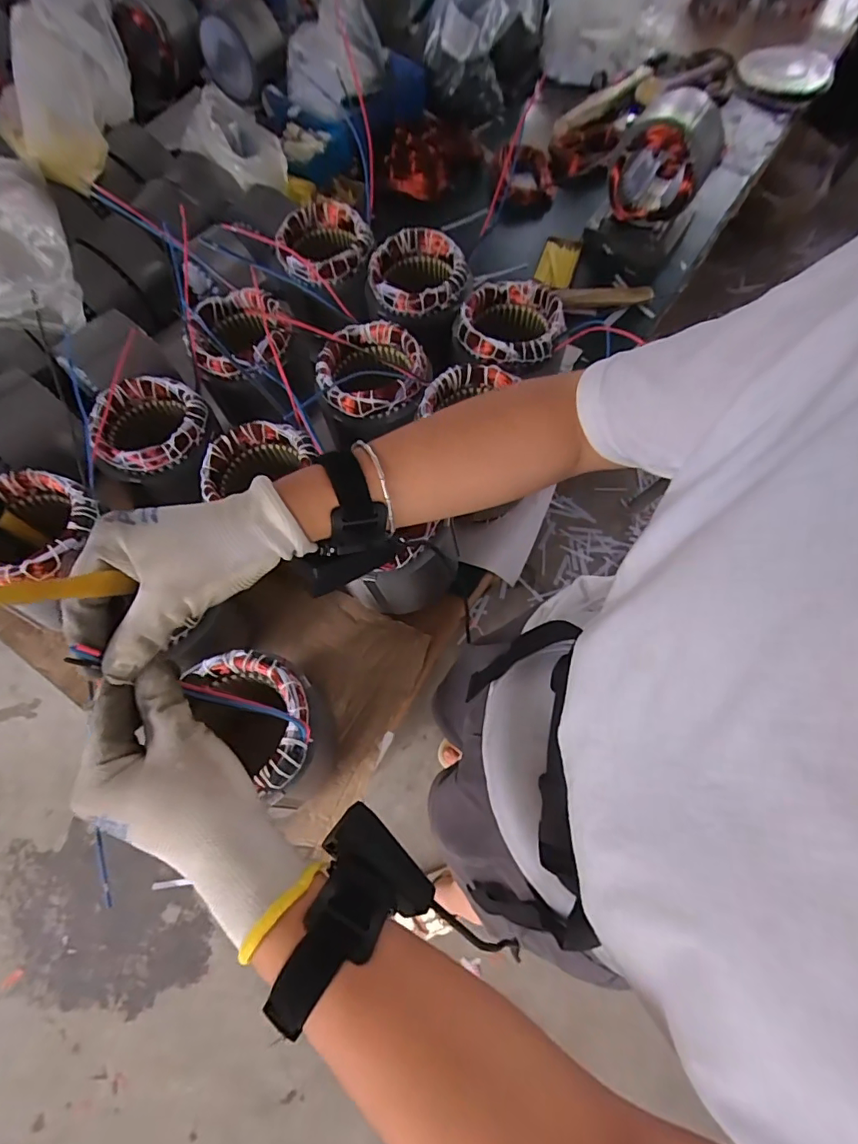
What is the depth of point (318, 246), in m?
0.717
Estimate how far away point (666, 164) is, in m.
0.814
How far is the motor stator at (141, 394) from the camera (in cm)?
63.5
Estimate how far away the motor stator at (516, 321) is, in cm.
68.2
